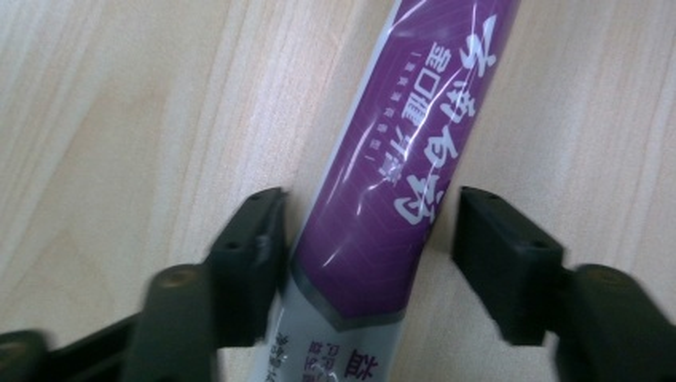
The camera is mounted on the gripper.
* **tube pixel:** (399, 144)
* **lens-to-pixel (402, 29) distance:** 8.0 centimeters
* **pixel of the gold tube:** Not visible
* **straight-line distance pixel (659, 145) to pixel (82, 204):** 18.9 centimeters
